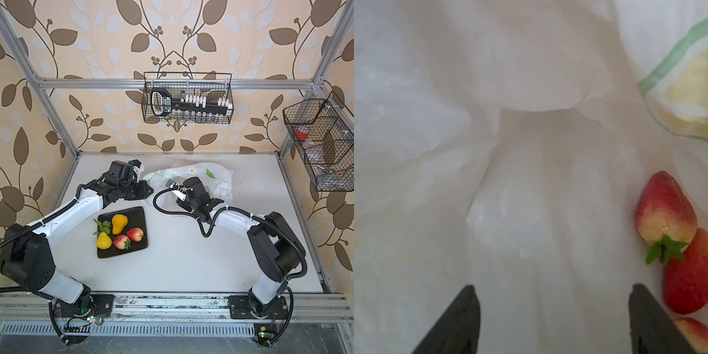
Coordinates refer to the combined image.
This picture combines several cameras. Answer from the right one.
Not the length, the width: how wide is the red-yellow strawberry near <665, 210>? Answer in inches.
around 2.2 inches

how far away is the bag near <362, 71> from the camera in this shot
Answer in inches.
around 7.7 inches

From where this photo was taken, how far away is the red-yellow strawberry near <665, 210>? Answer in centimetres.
around 26.0 centimetres

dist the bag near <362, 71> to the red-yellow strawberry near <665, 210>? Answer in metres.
around 0.267 metres

